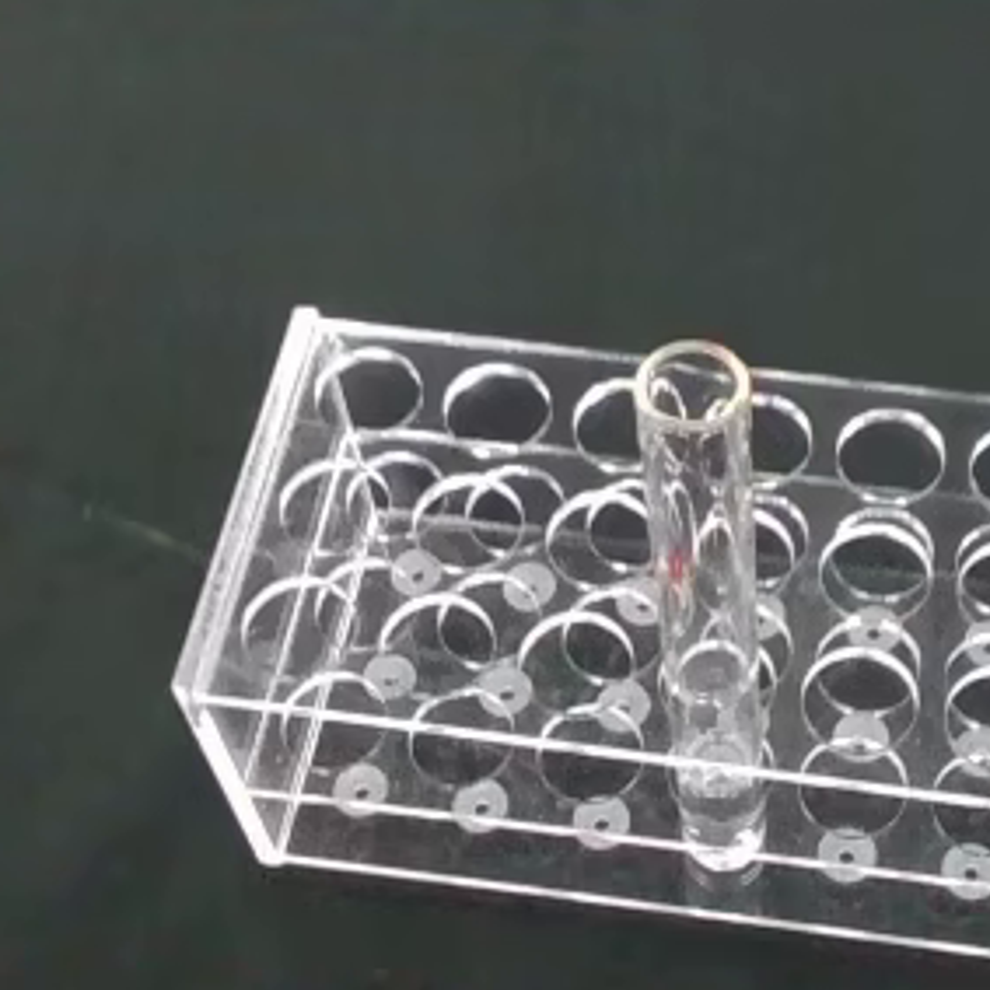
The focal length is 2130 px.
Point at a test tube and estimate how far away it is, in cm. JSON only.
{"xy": [690, 386], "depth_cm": 30.1}
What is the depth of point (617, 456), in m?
0.39
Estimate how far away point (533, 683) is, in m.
0.40
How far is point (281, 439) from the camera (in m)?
0.38
